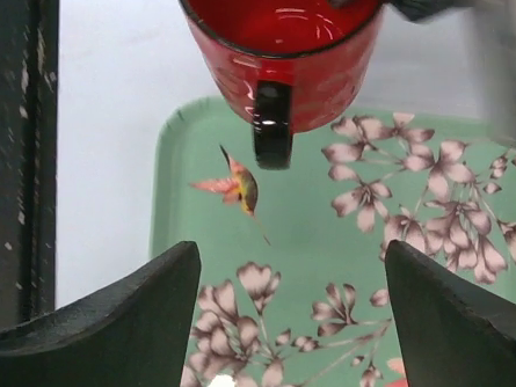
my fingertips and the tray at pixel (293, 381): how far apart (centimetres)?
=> 22.0 centimetres.
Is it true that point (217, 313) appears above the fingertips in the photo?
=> No.
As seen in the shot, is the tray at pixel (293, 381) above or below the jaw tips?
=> Below.
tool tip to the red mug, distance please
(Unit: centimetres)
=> 7.3 centimetres.
